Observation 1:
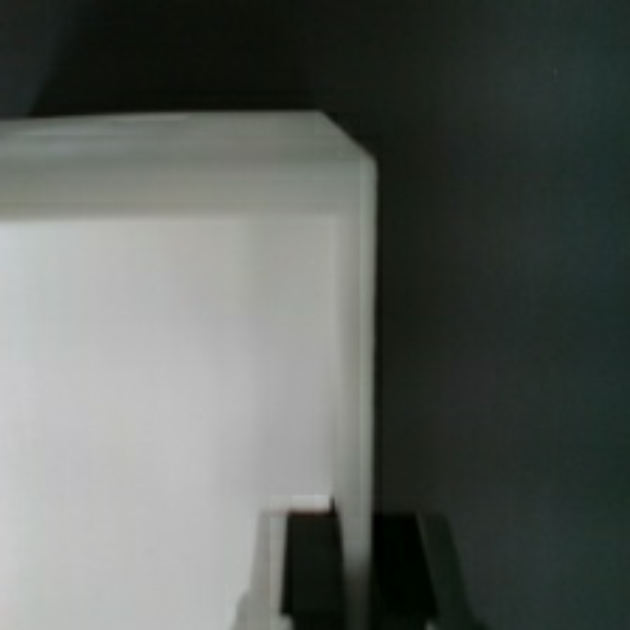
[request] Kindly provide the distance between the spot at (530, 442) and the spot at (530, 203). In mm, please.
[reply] 63 millimetres
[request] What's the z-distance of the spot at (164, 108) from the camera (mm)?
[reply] 173 millimetres
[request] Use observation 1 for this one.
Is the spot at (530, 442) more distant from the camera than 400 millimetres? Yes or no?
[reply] no
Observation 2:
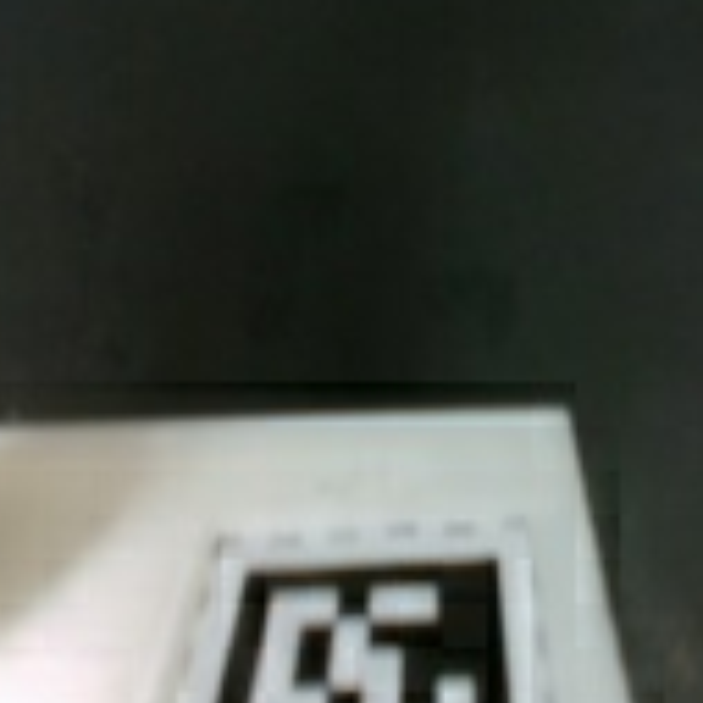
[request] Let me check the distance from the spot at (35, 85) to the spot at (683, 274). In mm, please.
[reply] 96 millimetres
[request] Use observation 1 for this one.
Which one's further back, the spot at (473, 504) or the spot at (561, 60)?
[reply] the spot at (473, 504)
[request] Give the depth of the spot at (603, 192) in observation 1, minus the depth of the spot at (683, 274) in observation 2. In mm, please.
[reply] 62 millimetres
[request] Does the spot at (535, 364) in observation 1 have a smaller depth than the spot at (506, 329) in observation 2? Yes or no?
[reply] no
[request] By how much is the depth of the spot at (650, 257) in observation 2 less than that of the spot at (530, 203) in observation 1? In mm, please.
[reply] 60 millimetres
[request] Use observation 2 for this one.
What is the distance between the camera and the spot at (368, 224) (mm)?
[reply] 131 millimetres
